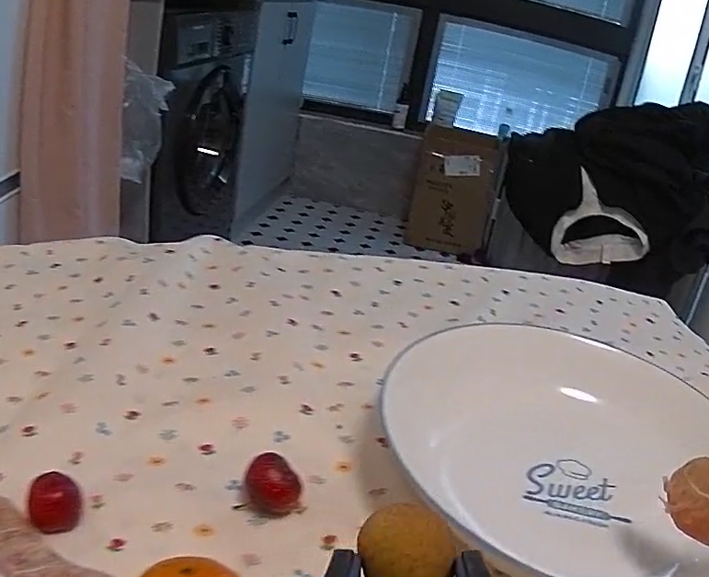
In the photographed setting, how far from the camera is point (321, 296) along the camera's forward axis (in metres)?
0.482

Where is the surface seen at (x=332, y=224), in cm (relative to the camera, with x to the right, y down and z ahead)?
(-8.8, -25.5, 270.6)

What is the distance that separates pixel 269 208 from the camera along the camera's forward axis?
2.761 meters

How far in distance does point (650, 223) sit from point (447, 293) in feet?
2.667

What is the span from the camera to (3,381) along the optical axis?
1.102ft

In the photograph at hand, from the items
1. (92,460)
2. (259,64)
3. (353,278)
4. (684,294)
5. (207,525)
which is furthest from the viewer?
(259,64)

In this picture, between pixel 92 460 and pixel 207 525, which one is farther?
pixel 92 460

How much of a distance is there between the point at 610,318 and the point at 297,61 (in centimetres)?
230.4

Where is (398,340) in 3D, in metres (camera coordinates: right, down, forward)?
(0.028, 0.034, 0.440)

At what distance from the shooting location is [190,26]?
5.301ft

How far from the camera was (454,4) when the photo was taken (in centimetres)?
263.9

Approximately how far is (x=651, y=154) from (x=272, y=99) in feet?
5.179

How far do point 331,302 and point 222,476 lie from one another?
0.644 ft

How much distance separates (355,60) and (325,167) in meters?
0.484

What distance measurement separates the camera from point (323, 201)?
2954mm

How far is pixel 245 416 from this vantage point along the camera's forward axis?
33.9 centimetres

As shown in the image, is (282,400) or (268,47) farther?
(268,47)

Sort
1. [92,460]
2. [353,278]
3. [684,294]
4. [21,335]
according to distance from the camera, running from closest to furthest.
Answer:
[92,460], [21,335], [353,278], [684,294]

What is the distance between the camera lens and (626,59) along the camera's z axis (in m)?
2.535

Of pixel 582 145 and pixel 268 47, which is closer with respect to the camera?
pixel 582 145

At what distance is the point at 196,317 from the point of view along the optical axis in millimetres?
433

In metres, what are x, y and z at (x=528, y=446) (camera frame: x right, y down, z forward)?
(0.091, 0.082, 0.344)

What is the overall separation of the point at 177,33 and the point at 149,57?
0.360 ft
